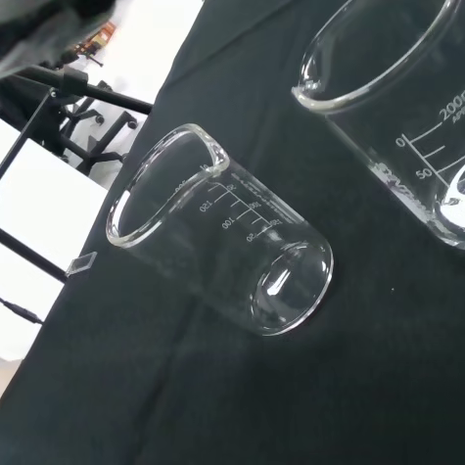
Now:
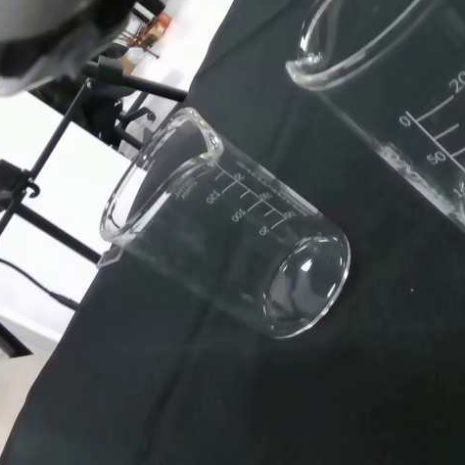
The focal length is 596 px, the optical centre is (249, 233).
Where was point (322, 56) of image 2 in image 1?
[321, 83]
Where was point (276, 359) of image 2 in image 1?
[266, 355]
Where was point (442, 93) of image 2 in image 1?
[433, 120]
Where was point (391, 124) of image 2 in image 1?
[388, 145]
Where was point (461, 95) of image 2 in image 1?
[448, 122]
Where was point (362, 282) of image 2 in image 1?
[345, 283]
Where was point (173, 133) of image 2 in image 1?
[171, 144]
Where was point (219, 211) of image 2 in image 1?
[217, 219]
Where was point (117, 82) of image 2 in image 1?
[80, 92]
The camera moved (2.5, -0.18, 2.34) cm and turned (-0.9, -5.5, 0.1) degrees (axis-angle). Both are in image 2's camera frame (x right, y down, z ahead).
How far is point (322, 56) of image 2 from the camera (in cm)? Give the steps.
Match in image 1: (321, 83)
Lens distortion: small
Without the rotation = (321, 83) rotated by (0.9, 5.5, -0.1) degrees = (380, 70)
Parallax in x = 380 - 322 = 58 px
Pixels from centre = 380 - 249 = 131 px
Depth = (focal length × move right - pixels from centre × move ahead) / parallax = (596 × 2.5 - 131 × 2.34) / 58 = (1490 - 306.54) / 58 = 1183.46 / 58 = 20.4 cm
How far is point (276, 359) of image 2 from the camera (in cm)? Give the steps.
Match in image 1: (266, 355)
Lens distortion: small
Without the rotation = (266, 355) rotated by (0.9, 5.5, -0.1) degrees = (324, 346)
Parallax in x = 324 - 276 = 48 px
Pixels from centre = 324 - 249 = 75 px
Depth = (focal length × move right - pixels from centre × move ahead) / parallax = (596 × 2.5 - 75 × 2.34) / 48 = (1490 - 175.5) / 48 = 1314.5 / 48 = 27.4 cm
